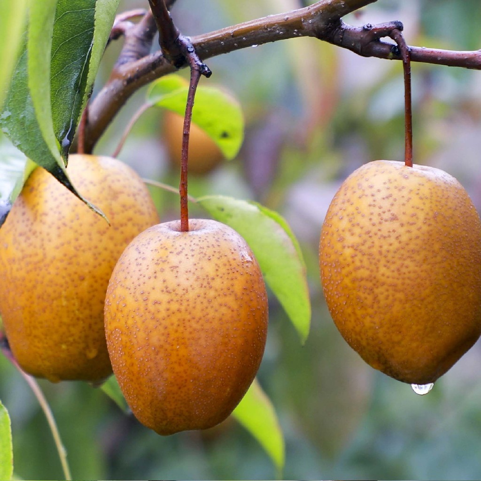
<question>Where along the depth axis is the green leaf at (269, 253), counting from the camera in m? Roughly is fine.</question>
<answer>Roughly 0.45 m.</answer>
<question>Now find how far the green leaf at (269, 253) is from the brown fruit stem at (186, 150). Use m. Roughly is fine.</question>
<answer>Roughly 0.10 m.</answer>
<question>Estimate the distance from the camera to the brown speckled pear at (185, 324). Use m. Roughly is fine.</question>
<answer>Roughly 0.35 m.</answer>
